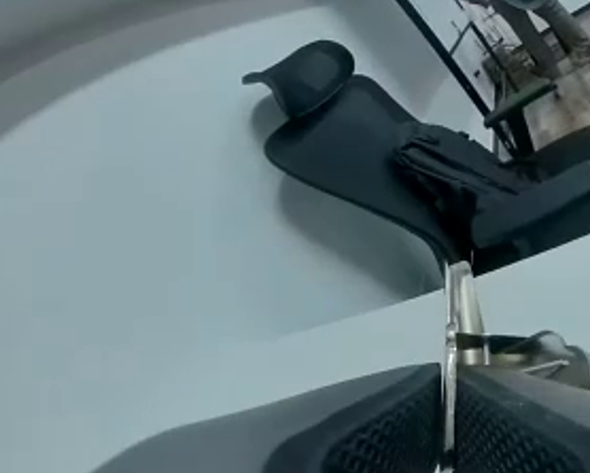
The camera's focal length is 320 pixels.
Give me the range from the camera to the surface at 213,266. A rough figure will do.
Around 67 cm
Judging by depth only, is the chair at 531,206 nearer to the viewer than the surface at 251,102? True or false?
True
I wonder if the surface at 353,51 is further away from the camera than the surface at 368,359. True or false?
True
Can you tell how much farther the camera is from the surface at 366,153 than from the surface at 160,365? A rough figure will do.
Around 23 cm
